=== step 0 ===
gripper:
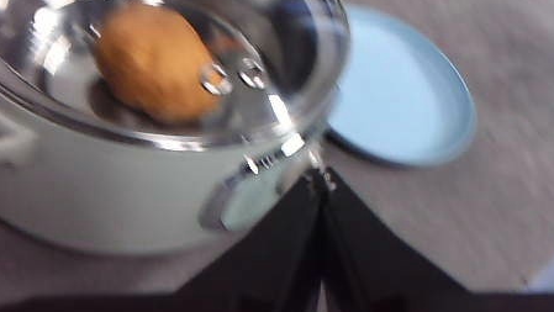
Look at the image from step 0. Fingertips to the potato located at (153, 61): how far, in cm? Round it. 24 cm
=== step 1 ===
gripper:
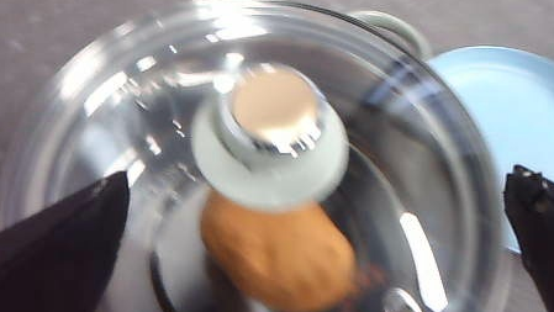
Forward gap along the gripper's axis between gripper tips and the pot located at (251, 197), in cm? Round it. 10 cm
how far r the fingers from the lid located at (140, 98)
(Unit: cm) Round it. 22 cm
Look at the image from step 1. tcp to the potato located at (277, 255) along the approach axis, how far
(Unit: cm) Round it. 13 cm
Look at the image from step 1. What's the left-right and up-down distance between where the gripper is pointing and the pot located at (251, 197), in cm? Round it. Left by 3 cm, down by 7 cm
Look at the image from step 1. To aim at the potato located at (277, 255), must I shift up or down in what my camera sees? Down
